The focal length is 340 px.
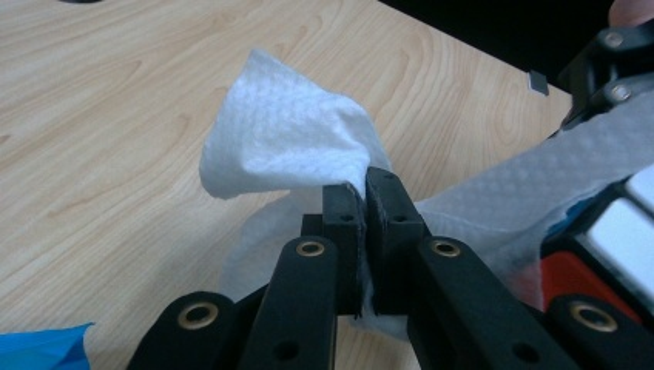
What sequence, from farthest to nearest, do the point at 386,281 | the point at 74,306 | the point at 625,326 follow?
1. the point at 74,306
2. the point at 386,281
3. the point at 625,326

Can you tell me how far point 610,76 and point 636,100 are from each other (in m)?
0.021

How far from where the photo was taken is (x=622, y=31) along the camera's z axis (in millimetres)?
108

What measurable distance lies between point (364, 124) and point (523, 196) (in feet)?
0.181

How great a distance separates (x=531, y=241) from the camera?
3.52 inches

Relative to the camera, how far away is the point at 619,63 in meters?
0.109

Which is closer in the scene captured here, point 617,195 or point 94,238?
point 617,195

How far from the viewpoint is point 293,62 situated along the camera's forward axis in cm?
29.5

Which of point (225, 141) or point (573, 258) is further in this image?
point (225, 141)

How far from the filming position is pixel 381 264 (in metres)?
0.078

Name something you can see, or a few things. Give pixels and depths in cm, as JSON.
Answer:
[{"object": "crumpled white paper wipe", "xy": [295, 139], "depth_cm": 11.3}]

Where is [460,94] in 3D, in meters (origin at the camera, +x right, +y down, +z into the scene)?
(0.134, -0.089, 0.331)

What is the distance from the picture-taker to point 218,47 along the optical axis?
0.282m

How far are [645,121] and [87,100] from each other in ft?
0.895

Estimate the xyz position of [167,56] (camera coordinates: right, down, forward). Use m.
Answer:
(-0.123, -0.100, 0.258)

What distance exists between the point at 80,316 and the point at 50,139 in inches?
4.31

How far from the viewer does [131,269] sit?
0.159 metres

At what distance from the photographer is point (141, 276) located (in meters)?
0.158
